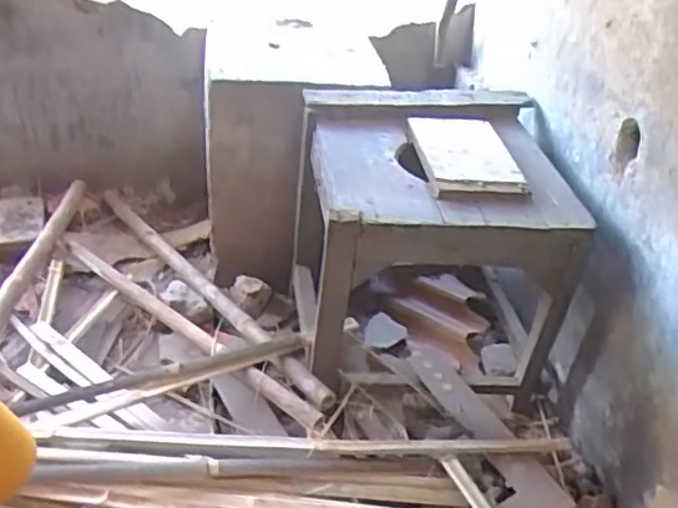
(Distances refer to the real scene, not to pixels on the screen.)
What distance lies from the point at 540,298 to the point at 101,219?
40.82 inches

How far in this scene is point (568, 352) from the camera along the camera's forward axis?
1.320 meters

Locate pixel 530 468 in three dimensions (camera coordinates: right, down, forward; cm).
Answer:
(32.0, 36.0, 117.6)

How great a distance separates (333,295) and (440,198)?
0.804ft

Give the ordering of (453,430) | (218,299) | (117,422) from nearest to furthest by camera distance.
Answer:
(117,422) → (453,430) → (218,299)

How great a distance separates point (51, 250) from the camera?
1549 millimetres

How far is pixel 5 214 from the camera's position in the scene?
1.603 metres

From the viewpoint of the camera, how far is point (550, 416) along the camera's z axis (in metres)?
1.294

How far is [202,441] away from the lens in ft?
3.653

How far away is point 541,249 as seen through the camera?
3.436ft

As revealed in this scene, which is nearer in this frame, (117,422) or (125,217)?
(117,422)

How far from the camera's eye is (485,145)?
123.0cm

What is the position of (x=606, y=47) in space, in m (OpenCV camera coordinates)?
(0.459, -0.354, 1.207)

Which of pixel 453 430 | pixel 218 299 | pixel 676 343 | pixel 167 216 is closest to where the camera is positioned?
pixel 676 343

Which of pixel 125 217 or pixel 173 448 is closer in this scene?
pixel 173 448

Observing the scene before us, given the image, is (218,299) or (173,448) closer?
(173,448)

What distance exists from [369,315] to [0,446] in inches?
46.50

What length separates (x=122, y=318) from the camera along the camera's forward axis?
144.2 cm

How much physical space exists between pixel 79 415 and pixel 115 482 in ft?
0.607

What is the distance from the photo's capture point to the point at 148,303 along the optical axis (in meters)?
1.407

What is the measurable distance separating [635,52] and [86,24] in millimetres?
1176

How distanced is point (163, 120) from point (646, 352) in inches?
43.88

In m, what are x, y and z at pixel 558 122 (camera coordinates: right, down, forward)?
(0.400, -0.239, 1.279)
